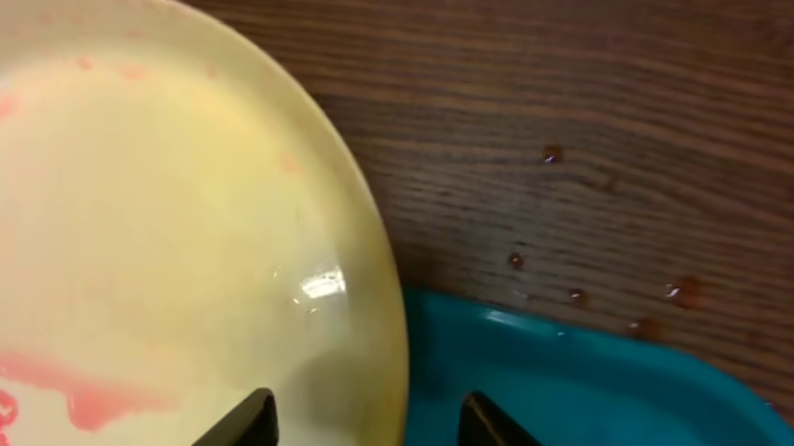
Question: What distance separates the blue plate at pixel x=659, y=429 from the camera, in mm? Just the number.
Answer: 123

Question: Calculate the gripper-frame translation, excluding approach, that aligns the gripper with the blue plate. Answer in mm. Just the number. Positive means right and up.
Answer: [+80, -25]

